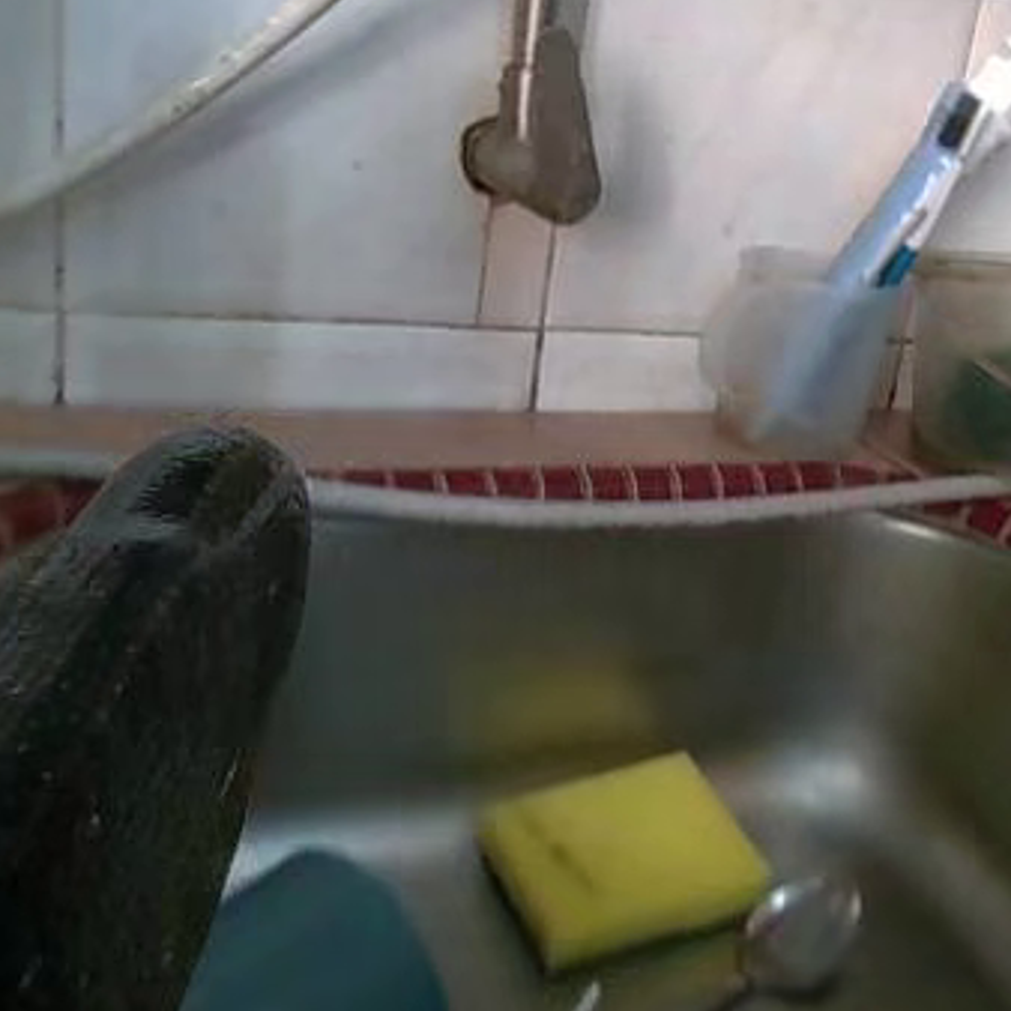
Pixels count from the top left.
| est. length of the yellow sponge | 3.7 in |
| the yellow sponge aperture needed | 2.5 in |
